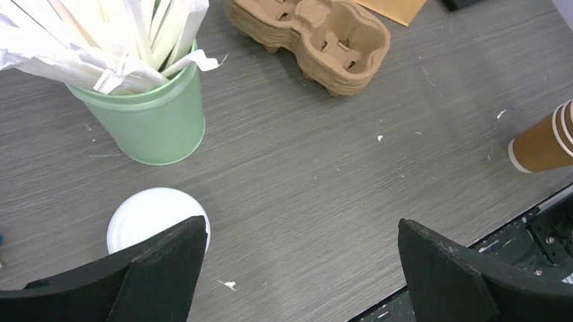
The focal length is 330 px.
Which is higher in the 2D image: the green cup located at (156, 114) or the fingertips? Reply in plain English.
The green cup located at (156, 114) is higher in the 2D image.
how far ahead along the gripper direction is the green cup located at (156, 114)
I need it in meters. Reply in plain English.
Measured along the approach axis, the fingertips are short of the green cup located at (156, 114) by 0.139 meters.
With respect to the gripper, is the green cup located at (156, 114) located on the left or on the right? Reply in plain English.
With the gripper as reference, the green cup located at (156, 114) sits to the left.
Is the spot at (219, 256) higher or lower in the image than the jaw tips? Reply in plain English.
The spot at (219, 256) is lower in the image.
